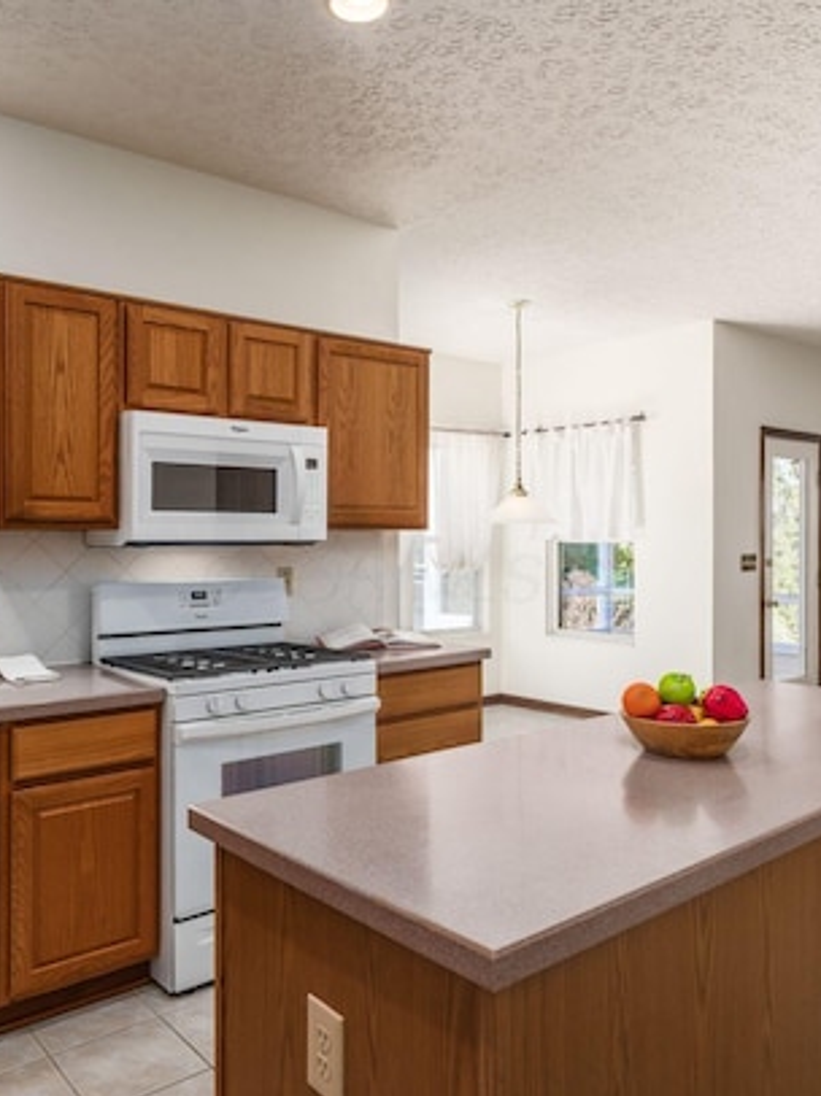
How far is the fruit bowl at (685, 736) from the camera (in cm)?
172.9
